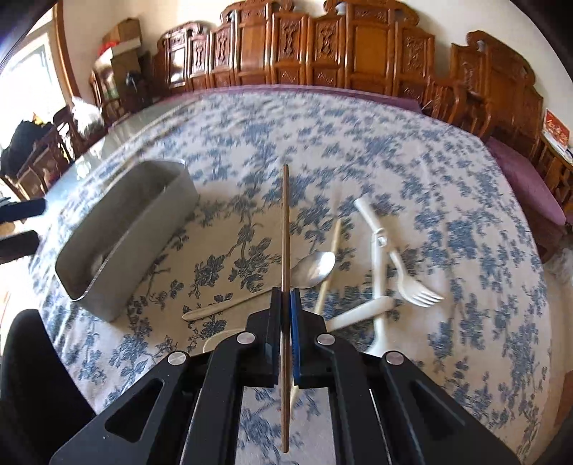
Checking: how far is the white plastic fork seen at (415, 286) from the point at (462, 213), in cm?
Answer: approx 15.9 cm
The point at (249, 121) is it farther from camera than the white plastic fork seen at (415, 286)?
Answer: yes
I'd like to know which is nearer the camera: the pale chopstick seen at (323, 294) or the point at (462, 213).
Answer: The pale chopstick seen at (323, 294) is in front.
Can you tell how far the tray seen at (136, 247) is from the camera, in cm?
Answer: That's 18.8 cm.
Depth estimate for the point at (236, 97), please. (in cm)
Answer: 57.8 cm, roughly.
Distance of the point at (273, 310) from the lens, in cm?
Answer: Approximately 10.1 cm.
